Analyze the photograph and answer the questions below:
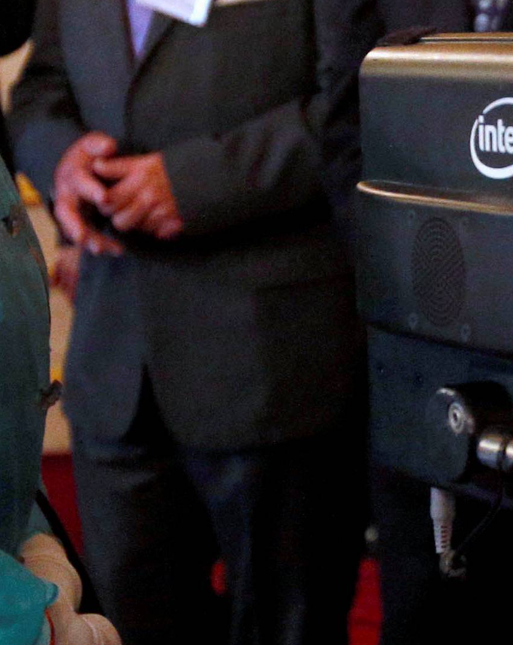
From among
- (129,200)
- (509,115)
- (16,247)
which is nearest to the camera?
(509,115)

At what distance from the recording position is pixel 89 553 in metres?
2.80

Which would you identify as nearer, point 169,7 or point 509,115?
point 509,115

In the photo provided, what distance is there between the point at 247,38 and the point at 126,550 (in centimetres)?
83

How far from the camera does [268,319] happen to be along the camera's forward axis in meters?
2.59

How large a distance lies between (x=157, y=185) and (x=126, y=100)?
8.2 inches

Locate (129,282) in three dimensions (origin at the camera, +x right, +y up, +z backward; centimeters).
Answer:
(-20, 6, -266)

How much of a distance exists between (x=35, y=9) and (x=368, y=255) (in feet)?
5.42

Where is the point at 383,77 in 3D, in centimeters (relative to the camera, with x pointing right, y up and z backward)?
(9, 17, -118)

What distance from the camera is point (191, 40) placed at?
8.63 ft

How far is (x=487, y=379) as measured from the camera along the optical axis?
116 cm

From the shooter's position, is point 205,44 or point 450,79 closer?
point 450,79

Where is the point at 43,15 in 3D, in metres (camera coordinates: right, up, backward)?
(-0.37, 0.53, -2.86)

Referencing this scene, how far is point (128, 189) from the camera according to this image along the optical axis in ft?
8.43

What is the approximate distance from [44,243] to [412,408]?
3649 millimetres

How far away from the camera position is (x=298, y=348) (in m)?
2.60

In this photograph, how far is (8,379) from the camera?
1284 mm

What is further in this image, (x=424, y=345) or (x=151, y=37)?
(x=151, y=37)

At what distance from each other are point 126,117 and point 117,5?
7.5 inches

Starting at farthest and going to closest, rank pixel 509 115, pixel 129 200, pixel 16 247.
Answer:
pixel 129 200
pixel 16 247
pixel 509 115

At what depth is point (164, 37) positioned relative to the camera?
264cm

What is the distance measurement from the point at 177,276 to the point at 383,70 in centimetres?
146

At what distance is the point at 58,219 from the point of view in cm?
267
